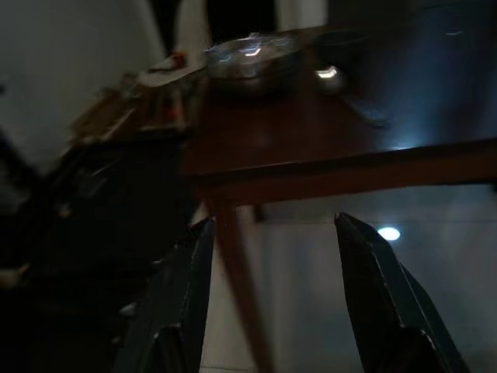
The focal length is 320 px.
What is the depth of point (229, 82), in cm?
51.2
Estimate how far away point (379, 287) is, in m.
0.076
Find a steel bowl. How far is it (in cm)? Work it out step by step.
Pixel: (256, 65)
Edge pixels: (206, 64), (299, 64)
Apparent span = 299 − 206 = 93 px
Real span ≈ 15.1 cm
Depth = focal length × real span / apparent span = 320 × 15.1 / 93 = 52.0 cm
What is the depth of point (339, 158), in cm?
37.5
